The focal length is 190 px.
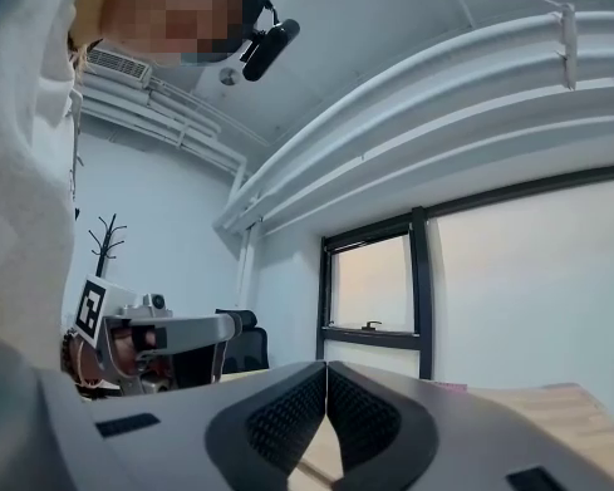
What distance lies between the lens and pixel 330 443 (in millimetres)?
310

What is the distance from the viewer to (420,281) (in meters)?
1.035

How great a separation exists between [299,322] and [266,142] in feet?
7.091

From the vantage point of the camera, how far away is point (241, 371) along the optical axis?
1.118m

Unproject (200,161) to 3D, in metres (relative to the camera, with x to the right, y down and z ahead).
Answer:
(-1.409, -1.125, 2.308)

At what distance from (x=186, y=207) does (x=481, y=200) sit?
2764mm

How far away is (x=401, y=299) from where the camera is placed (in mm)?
1189

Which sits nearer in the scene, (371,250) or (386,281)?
(386,281)

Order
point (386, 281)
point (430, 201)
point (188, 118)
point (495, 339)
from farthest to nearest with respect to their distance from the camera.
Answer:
point (188, 118)
point (386, 281)
point (430, 201)
point (495, 339)

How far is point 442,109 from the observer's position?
69.7 centimetres

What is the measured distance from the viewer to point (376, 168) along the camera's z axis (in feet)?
4.021

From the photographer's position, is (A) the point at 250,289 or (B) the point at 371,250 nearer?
(B) the point at 371,250

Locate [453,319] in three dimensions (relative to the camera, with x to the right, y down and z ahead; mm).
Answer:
(875, 428, 887)

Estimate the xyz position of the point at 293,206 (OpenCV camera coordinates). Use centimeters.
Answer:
(-13.1, -36.7, 179.5)

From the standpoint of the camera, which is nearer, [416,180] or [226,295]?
[416,180]

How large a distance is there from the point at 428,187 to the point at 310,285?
3.877 feet

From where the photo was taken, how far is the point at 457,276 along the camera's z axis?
3.099ft

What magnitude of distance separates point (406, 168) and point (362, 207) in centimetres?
39.5

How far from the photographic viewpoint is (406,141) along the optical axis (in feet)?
3.194

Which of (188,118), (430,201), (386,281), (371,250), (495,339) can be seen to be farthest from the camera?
(188,118)

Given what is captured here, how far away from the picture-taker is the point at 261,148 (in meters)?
2.545

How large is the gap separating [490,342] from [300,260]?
147.6cm

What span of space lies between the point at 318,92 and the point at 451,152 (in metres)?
1.566
